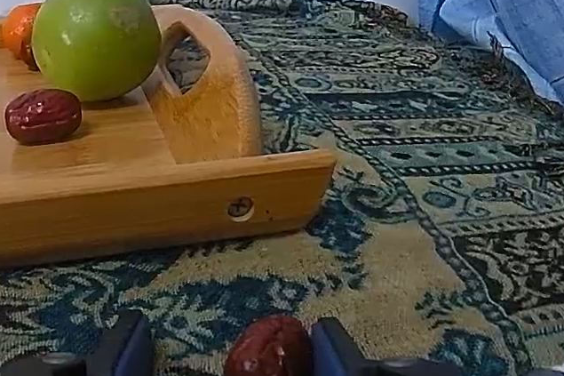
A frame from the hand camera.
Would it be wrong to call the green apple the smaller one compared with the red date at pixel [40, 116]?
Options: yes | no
yes
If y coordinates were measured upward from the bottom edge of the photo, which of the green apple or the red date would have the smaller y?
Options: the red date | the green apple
the red date
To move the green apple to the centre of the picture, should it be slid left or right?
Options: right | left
right
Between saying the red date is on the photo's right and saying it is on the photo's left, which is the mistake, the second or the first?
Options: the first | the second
the first
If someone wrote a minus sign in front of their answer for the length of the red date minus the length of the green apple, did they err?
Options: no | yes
no
